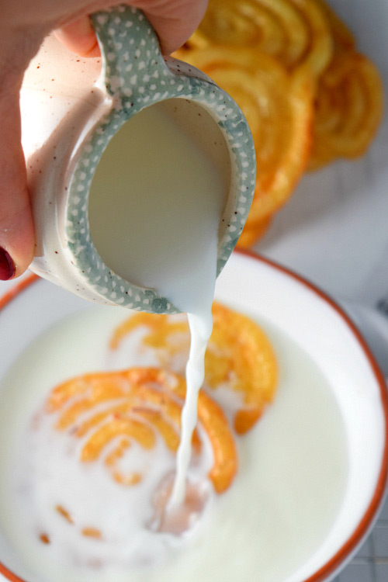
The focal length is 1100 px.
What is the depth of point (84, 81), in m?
0.346
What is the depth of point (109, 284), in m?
0.371
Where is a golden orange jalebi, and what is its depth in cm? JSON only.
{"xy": [139, 418], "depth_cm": 51.3}
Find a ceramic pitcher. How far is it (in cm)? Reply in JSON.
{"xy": [88, 127], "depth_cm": 33.9}
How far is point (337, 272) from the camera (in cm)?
64.5
